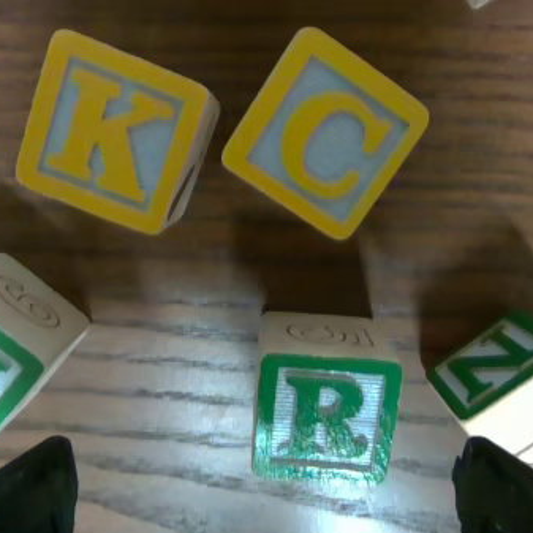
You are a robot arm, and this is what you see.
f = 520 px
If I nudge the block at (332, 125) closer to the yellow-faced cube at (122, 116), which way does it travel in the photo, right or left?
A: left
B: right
A
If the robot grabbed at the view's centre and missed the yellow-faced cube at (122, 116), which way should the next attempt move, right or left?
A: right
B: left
B
